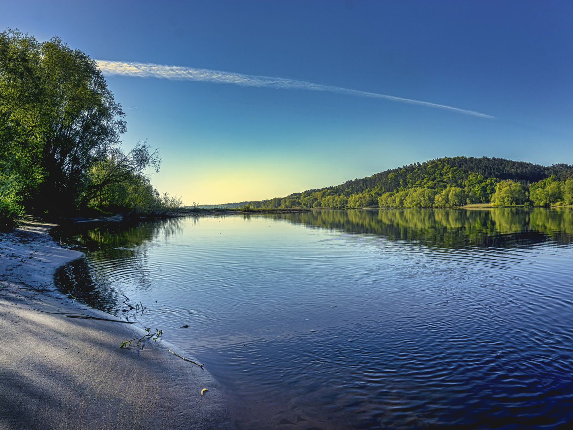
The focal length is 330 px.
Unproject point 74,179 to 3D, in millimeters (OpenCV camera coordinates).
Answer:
(-31245, -5230, 46653)

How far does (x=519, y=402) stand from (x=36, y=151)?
51.0m

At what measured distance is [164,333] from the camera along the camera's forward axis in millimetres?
9724

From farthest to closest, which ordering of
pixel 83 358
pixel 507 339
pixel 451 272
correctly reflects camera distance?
pixel 451 272 > pixel 507 339 > pixel 83 358

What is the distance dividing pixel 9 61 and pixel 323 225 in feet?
171

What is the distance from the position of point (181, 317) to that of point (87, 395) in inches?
223

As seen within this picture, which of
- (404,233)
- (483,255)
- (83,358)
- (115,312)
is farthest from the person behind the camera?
(404,233)

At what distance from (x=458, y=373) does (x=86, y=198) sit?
200 ft

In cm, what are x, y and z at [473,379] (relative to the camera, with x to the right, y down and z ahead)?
(411, 362, 732)

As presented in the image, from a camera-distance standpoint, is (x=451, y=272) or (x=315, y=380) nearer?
(x=315, y=380)

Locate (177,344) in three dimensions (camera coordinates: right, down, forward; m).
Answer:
(-3.03, 3.59, 8.88)

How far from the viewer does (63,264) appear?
63.1 feet

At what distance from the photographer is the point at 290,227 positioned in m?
57.7

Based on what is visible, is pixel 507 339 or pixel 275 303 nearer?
pixel 507 339

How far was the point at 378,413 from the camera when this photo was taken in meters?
6.07

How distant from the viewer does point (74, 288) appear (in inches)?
548

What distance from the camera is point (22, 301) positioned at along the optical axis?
9.69 m

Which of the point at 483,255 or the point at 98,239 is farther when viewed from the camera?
the point at 98,239

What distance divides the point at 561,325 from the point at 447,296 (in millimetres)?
3802

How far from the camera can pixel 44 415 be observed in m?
4.81

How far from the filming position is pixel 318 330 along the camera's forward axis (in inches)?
398

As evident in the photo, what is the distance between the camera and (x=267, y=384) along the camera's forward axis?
6.97m

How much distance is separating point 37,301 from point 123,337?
4159 mm
